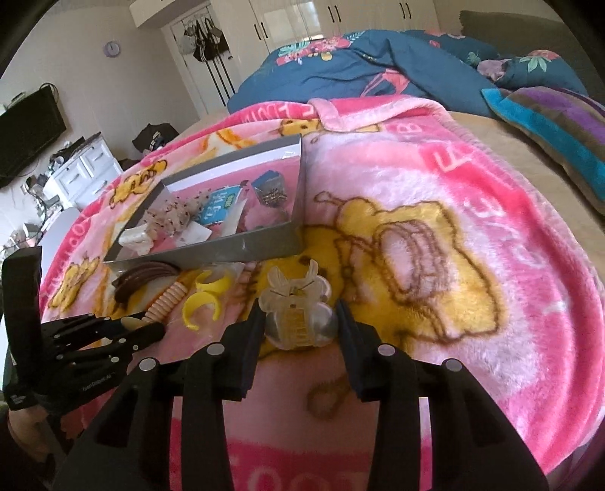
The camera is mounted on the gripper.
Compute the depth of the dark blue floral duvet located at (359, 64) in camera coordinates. It's 0.429m away.
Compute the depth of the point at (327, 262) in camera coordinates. It's 0.196m away.
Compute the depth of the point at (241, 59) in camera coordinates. It's 1.866m away.
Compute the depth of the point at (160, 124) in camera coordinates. It's 1.798m away.
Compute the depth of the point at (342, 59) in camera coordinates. It's 0.418m away.
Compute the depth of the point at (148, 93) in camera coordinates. It's 1.789m away.
